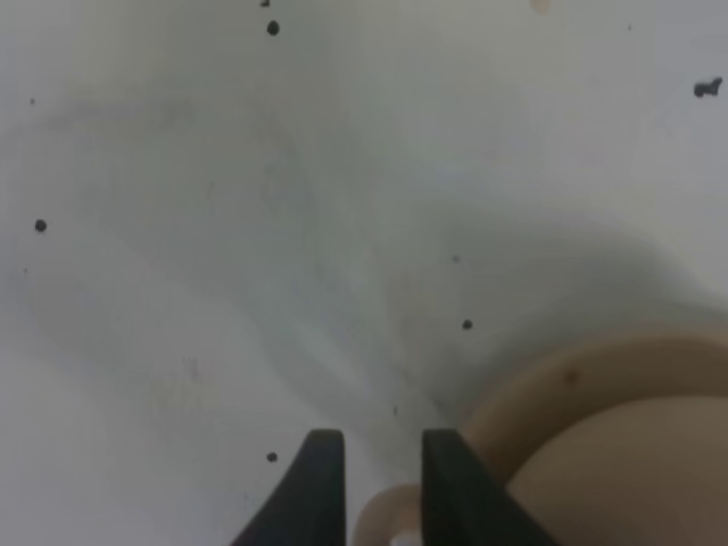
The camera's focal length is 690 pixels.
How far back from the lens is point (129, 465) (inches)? The distance from the camera to point (129, 465) is 6.9 inches.
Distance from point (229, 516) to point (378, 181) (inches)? The distance separating point (378, 181) and point (229, 516) is roughly 3.6 inches.
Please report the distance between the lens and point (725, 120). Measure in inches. The depth of point (725, 120) is 5.8 inches.
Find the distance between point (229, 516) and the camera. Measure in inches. From where the picture was taken, point (229, 516) is about 6.9 inches away.
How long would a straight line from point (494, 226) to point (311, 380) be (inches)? The distance from point (494, 226) to point (311, 380) is 2.2 inches.
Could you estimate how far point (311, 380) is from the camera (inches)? The depth of point (311, 380) is 6.5 inches.
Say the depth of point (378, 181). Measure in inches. As far as I can tell, point (378, 181) is 6.1 inches from the camera.
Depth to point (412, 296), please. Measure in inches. From the viewpoint of this photo, point (412, 296) is 6.3 inches away.
